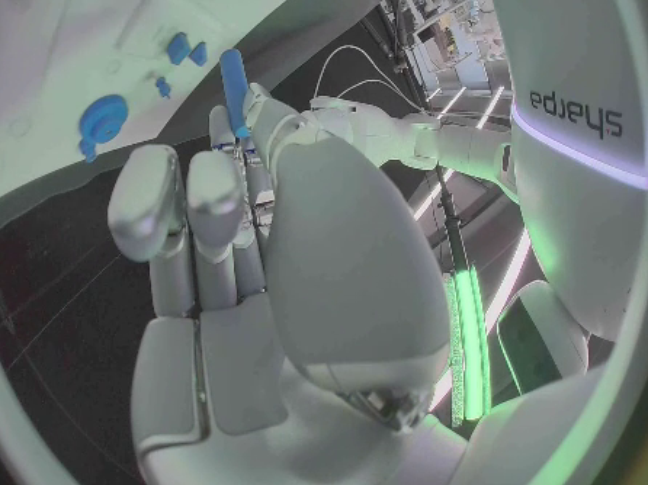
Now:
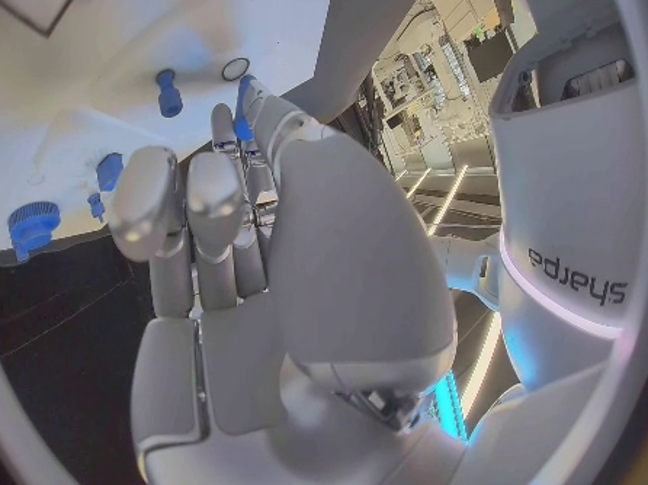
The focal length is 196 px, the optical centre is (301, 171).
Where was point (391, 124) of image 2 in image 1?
[422, 37]
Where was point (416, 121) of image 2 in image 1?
[449, 34]
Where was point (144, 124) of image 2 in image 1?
[206, 4]
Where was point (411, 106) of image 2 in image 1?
[444, 18]
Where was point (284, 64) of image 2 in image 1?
out of view
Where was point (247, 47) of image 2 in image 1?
out of view
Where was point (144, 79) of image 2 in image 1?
out of view
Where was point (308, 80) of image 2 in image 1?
out of view
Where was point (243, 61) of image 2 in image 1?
out of view
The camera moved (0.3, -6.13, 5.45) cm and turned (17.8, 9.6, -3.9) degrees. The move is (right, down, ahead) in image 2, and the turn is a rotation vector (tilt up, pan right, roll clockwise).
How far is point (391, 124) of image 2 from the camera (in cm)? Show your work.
Same point in image 1: (422, 37)
Lens distortion: too large to triangulate
Depth by eye ~ 294.2 cm
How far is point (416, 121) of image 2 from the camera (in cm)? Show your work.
Same point in image 1: (449, 34)
Lens distortion: too large to triangulate
Depth by eye ~ 298.0 cm
